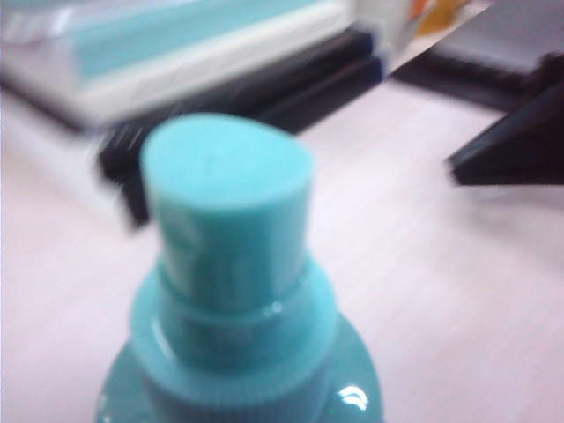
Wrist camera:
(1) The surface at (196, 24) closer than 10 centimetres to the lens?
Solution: No.
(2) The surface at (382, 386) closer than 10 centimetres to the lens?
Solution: No.
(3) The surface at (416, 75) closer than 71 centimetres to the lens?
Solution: Yes.
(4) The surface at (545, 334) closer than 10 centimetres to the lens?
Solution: No.
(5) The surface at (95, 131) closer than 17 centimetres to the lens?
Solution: No.
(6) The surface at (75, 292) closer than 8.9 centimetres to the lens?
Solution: No.
